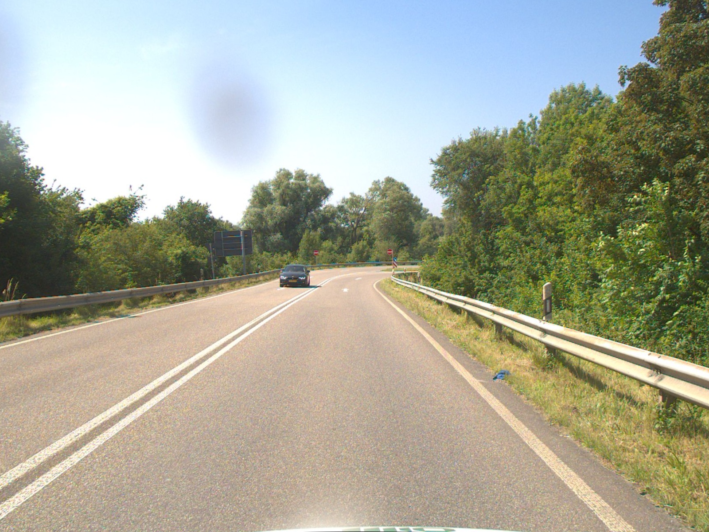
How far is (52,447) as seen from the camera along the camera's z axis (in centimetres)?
595

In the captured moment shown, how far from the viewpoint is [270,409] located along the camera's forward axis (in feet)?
24.8

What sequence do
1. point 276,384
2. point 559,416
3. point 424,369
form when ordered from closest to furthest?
point 559,416, point 276,384, point 424,369

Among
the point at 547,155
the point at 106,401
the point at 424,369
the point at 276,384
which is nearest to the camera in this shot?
the point at 106,401

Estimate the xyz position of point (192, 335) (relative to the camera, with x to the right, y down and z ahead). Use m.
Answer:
(-3.38, 1.39, 14.99)

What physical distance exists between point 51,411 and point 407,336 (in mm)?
8938

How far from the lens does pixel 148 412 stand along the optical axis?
292 inches

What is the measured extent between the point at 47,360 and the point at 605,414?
28.1ft

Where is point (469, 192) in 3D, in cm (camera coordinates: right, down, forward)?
(1086, -663, 6748)

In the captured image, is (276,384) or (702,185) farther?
(702,185)

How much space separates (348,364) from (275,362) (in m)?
1.16

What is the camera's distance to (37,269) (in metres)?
28.4

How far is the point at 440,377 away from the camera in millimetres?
9802

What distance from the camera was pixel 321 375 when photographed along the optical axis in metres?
9.91

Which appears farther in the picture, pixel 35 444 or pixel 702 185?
pixel 702 185

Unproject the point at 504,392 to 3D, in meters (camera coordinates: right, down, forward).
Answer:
(1.84, 1.48, 8.76)

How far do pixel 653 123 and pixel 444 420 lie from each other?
18288 millimetres

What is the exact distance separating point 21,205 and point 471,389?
23.5 m

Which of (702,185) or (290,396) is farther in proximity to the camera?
(702,185)

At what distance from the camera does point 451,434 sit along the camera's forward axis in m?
6.63

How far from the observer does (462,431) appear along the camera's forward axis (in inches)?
264

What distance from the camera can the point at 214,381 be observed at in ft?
30.7

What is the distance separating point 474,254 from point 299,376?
113 feet
